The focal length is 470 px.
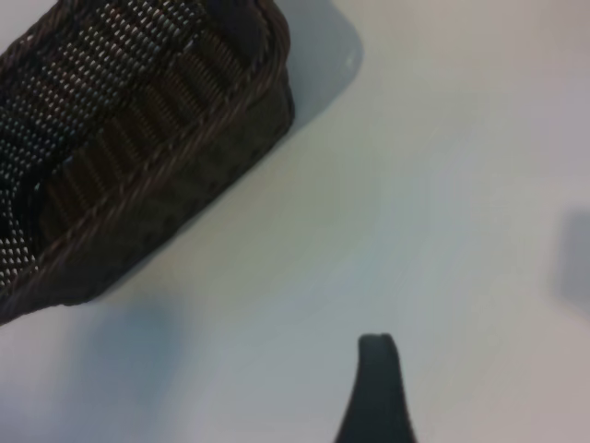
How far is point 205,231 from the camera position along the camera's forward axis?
1.378 feet

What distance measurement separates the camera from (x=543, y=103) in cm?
34.7

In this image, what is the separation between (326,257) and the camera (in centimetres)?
36.4

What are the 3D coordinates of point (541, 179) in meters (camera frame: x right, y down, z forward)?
(0.166, -0.022, 0.325)

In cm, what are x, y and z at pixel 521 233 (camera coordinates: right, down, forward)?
(14.8, 1.4, 31.6)

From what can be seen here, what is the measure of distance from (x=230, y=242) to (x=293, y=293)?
78mm

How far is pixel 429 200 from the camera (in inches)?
13.79

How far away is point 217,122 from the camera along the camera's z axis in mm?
325

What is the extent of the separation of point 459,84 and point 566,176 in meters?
0.111

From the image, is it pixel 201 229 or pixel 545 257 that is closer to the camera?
pixel 545 257

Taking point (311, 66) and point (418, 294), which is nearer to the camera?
point (418, 294)

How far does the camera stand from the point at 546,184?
1.059 feet

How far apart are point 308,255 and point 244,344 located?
8.3cm

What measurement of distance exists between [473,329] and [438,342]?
23 millimetres

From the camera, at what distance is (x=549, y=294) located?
0.294 m

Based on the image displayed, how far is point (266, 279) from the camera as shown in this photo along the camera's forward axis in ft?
1.233

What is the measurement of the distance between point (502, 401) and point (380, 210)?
15.0 centimetres

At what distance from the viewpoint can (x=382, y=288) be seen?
336mm

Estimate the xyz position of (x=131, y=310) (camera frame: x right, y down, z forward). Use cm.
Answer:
(-14.5, 8.7, 41.5)

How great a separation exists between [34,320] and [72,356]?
66 mm

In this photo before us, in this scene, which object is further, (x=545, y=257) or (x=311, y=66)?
(x=311, y=66)
